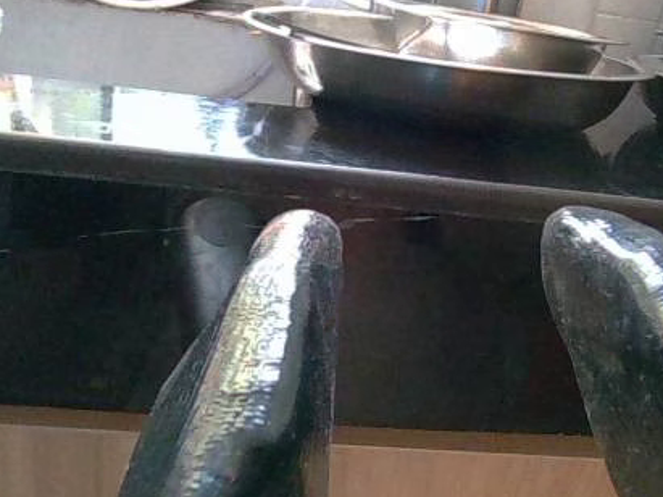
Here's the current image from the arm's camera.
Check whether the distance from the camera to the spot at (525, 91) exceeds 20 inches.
no
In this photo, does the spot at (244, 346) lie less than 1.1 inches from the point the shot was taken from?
no
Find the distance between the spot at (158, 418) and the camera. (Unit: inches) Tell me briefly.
I'd estimate 2.5 inches.
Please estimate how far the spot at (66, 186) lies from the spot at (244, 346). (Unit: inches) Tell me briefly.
Somewhere around 6.9 inches.
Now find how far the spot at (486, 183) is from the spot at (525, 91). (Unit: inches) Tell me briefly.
About 1.9 inches.
